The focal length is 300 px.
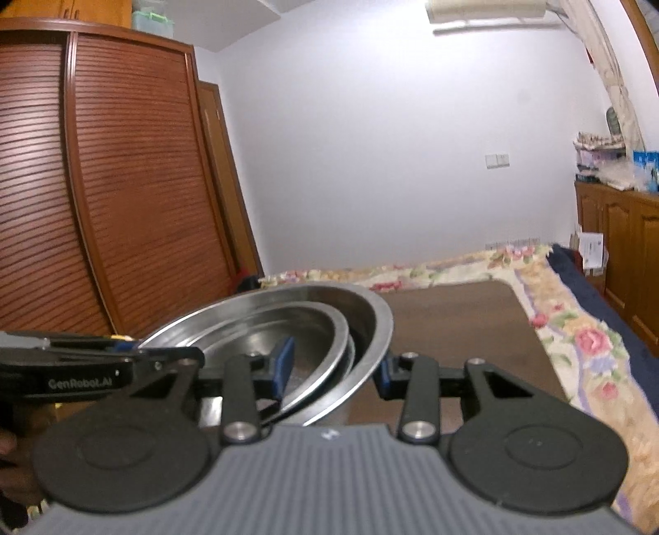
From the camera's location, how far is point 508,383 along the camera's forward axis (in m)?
0.070

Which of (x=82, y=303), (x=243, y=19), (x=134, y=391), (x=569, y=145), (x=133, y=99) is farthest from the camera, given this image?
(x=243, y=19)

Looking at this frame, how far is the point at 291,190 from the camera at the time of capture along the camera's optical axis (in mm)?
2245

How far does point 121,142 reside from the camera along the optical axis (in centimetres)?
86.0

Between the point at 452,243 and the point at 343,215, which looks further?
the point at 343,215

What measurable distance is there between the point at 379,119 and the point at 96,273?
1.854 m

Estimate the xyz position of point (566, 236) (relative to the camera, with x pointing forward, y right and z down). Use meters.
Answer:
(1.651, 1.632, -0.239)

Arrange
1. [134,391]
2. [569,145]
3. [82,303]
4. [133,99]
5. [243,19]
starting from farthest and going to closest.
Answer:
[243,19]
[569,145]
[133,99]
[82,303]
[134,391]

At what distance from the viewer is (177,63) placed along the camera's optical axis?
1.087 metres

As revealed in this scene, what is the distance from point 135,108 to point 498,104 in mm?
2038

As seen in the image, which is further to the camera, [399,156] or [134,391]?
[399,156]

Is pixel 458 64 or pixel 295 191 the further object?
pixel 295 191

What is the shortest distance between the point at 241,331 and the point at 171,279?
41.53 inches

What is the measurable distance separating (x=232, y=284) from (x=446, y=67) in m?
1.888

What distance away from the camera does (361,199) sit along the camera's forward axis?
2093 millimetres

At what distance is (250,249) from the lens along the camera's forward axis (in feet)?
7.726

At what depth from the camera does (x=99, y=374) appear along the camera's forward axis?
0.355ft

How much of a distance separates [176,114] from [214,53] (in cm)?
154.2

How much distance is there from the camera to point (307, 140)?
207.2cm

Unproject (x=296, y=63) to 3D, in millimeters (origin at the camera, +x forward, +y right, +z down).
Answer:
(1892, -267, -1560)

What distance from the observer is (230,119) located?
2.209 metres

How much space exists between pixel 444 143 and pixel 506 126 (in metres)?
0.460

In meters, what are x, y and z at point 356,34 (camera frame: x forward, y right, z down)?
(1.682, 0.175, -1.685)
